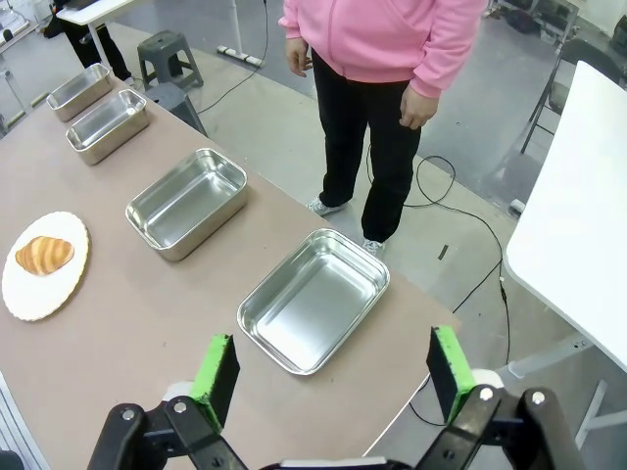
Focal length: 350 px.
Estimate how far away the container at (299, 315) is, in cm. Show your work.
Physical size ≈ 18.7 cm
Edge pixels: (266, 352), (359, 247)
Size in the image = √((359 − 266)² + (352 − 247)²) = 140 px
Depth = focal length × physical size ÷ size in the image = 350 × 18.7 ÷ 140 = 46.8 cm
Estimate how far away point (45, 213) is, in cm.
57.7
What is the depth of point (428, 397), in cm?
122.2
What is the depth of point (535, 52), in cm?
243.4
